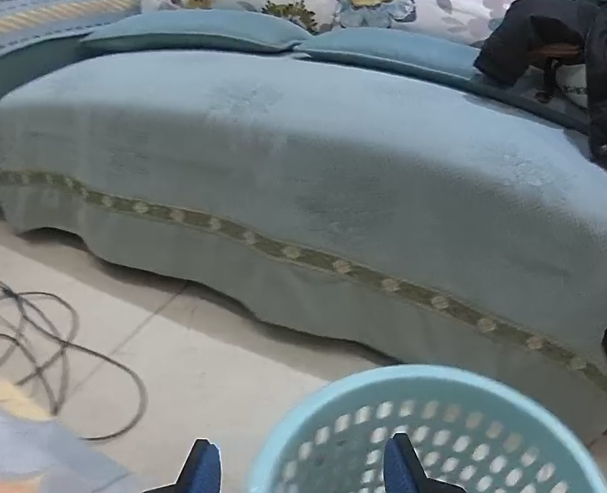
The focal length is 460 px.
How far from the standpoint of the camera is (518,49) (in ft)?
2.375

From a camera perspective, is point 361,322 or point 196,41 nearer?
point 361,322

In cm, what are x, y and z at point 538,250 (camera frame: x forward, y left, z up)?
(57.1, -32.1, 0.6)

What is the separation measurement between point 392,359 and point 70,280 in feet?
2.405

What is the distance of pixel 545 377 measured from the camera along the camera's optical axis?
643 mm

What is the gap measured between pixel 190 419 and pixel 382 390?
0.440 metres

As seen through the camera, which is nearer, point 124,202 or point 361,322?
point 361,322

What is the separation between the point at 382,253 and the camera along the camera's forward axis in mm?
681

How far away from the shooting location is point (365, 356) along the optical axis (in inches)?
32.30

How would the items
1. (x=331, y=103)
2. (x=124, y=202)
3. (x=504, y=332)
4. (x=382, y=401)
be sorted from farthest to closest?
(x=124, y=202) > (x=331, y=103) > (x=504, y=332) > (x=382, y=401)

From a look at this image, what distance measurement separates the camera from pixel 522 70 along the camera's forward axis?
75.5cm

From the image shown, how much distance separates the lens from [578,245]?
0.539m

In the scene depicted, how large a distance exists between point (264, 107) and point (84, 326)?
0.546 meters

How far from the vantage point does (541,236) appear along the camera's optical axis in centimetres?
56.1

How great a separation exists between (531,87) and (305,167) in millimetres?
509

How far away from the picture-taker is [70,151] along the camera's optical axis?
86.9 cm

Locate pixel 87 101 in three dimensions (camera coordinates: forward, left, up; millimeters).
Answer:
(803, 419, 305)

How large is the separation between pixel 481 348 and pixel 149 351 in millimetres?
585

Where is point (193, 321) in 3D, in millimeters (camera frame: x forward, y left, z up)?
(873, 216, -143)

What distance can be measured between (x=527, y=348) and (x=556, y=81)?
1.807 ft

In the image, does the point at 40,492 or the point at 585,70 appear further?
the point at 585,70

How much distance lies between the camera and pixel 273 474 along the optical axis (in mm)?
263

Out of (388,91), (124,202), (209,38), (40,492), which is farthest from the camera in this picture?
(209,38)
